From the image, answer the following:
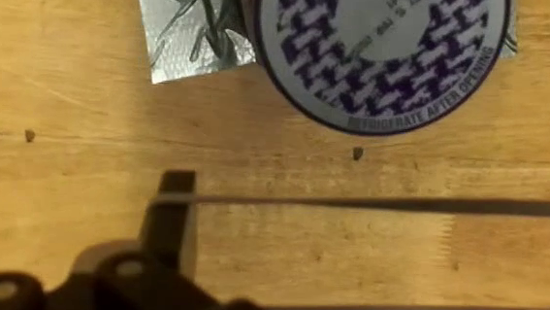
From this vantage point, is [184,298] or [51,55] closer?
[184,298]

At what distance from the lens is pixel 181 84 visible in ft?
1.05

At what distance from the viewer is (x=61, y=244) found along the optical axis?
348 millimetres

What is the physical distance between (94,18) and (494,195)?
0.667 ft

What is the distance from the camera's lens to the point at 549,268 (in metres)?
0.36

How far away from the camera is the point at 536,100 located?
0.33 meters

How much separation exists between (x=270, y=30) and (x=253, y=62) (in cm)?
14.7

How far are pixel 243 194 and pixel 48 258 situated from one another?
0.335 feet

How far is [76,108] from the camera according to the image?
32.3 cm

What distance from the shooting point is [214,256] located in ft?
1.16

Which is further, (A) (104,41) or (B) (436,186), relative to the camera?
(B) (436,186)

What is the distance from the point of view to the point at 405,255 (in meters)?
0.36

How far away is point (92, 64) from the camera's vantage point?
1.037 feet

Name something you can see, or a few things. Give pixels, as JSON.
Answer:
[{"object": "thin rubber band", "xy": [482, 207]}]

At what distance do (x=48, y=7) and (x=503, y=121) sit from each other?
21.2cm

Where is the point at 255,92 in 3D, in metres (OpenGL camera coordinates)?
(-0.009, 0.028, -0.323)

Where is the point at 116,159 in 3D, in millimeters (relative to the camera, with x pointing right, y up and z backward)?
(-74, -2, -333)

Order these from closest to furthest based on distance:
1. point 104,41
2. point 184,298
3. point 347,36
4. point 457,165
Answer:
point 184,298, point 347,36, point 104,41, point 457,165
